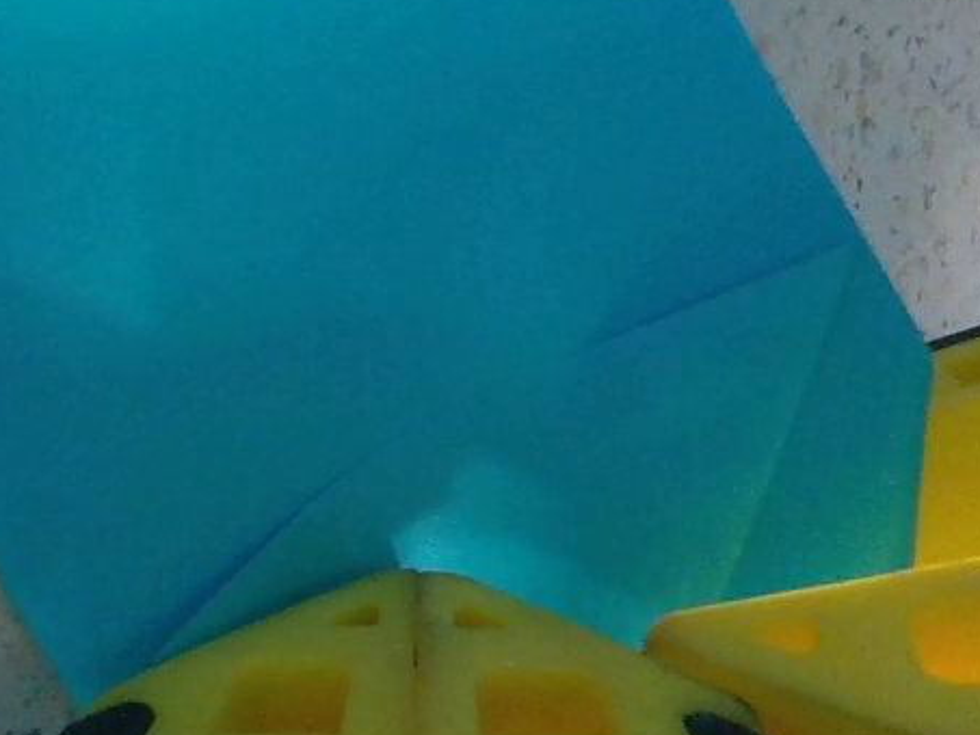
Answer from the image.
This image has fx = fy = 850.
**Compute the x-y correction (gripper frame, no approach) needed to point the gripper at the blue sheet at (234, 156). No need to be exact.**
left by 2 cm, up by 5 cm

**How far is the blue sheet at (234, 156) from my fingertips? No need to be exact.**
5 cm

